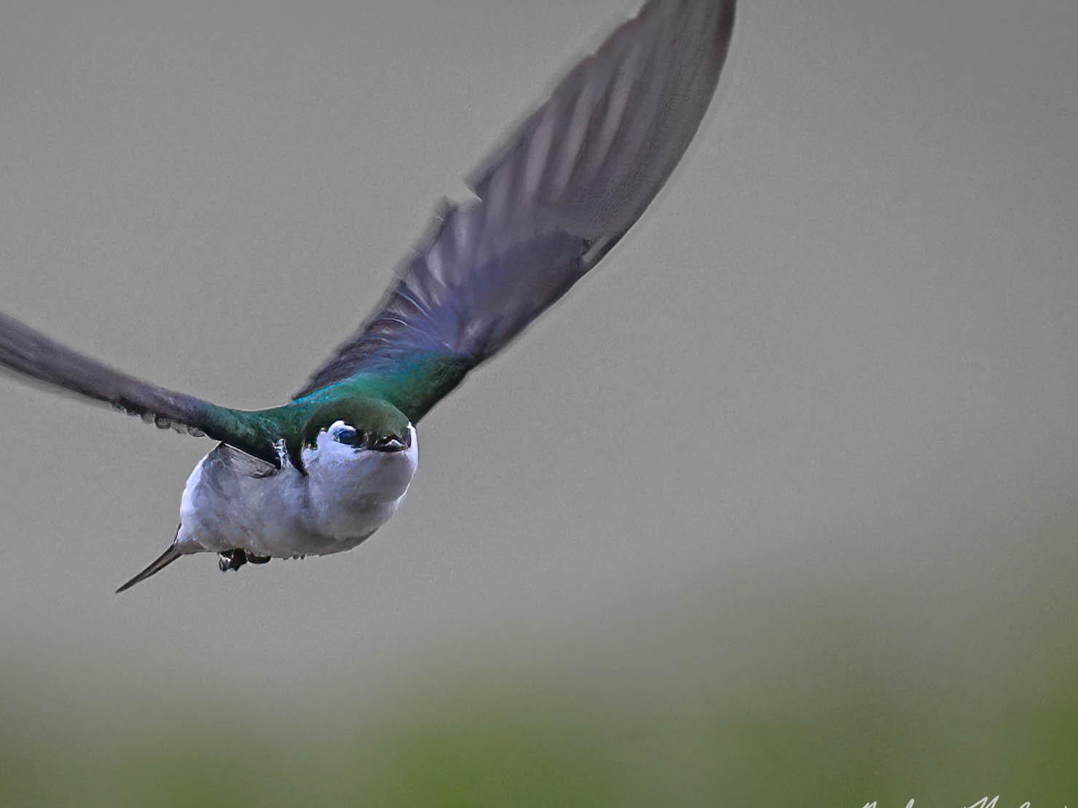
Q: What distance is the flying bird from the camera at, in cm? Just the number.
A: 53.8
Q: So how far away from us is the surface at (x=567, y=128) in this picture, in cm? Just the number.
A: 51.9
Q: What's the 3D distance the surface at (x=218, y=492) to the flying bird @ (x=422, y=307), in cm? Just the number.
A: 8.1
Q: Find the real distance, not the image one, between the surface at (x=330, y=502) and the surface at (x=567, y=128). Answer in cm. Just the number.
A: 11.7
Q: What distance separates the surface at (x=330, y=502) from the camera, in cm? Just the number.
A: 44.1
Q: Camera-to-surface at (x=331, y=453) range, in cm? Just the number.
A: 43.9
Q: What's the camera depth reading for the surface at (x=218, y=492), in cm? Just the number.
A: 47.7
